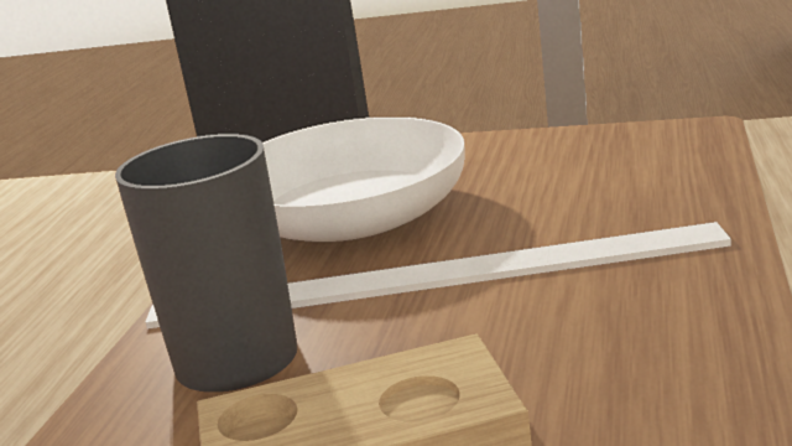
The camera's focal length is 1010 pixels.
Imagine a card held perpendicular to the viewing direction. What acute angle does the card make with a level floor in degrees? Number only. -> 67
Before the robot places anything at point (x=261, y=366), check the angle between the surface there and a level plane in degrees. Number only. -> 88
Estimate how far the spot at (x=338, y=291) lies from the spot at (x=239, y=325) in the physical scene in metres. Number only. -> 0.07
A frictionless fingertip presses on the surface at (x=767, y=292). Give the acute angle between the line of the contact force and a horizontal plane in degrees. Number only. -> 90
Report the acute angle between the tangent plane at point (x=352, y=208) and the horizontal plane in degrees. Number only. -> 85
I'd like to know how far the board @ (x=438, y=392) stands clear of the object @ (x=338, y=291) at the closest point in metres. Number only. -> 0.07
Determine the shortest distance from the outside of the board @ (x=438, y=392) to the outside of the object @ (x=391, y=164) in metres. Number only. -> 0.10
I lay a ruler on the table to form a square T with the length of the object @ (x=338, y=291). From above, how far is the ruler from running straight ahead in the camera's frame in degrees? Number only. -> 2
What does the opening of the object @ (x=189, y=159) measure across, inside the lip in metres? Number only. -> 0.05
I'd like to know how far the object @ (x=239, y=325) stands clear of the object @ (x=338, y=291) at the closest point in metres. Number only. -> 0.01
